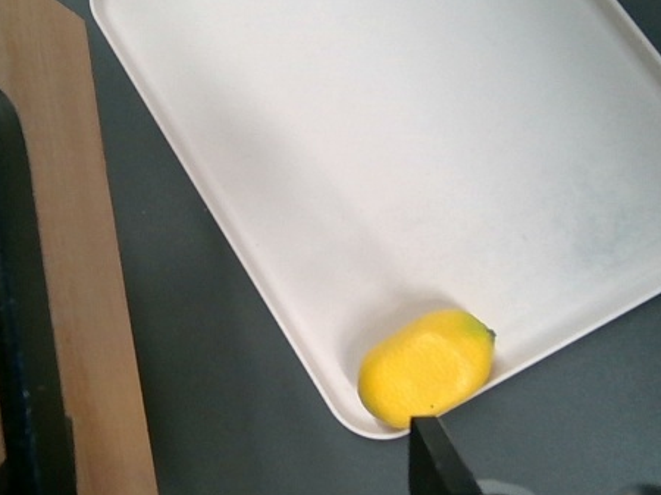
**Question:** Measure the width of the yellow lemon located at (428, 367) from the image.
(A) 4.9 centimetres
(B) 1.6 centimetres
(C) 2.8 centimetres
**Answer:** A

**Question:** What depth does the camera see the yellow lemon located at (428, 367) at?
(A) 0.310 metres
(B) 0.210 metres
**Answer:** A

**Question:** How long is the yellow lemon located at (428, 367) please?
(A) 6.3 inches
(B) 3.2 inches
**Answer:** B

